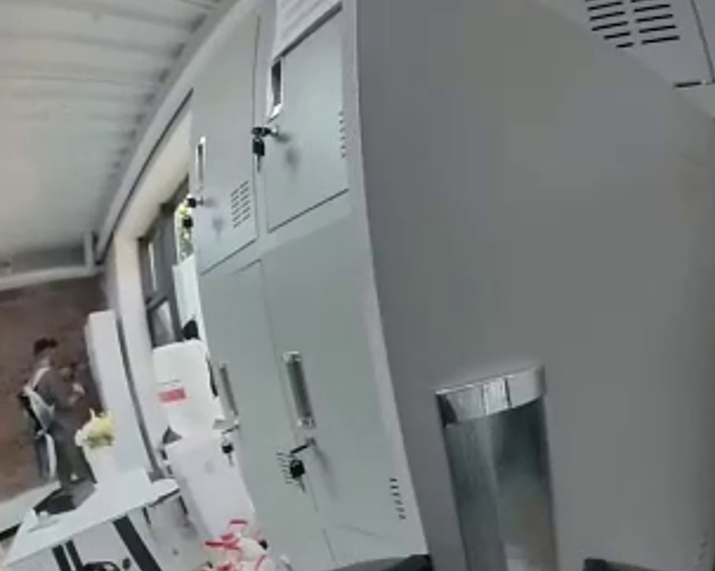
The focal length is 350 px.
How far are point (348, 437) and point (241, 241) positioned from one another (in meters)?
0.373

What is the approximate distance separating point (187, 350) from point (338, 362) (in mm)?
1776

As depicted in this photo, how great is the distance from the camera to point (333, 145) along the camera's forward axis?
46.7cm

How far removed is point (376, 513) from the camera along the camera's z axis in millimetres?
434

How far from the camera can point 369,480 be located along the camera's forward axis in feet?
1.433

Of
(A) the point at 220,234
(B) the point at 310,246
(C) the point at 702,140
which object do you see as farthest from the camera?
(A) the point at 220,234

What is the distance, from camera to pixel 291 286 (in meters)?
0.536

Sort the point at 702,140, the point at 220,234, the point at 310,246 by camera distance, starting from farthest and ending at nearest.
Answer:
the point at 220,234, the point at 310,246, the point at 702,140

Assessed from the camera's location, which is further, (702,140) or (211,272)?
(211,272)

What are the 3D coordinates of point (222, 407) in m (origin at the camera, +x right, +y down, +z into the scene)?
(-0.302, 0.244, 0.785)

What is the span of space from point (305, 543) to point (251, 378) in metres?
0.332

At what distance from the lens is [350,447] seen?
45.7cm

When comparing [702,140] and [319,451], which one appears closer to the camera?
[702,140]

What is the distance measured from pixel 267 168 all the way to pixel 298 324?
0.242m

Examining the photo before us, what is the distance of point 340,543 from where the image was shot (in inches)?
20.23

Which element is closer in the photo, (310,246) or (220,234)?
(310,246)

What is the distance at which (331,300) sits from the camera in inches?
18.44

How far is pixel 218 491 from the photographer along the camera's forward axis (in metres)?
1.782

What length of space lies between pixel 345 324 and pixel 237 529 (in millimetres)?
1542

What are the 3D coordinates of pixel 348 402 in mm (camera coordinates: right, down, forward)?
(-17, 145, 454)

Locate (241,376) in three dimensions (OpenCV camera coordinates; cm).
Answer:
(-22.0, 15.8, 69.0)

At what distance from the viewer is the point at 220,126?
28.56 inches
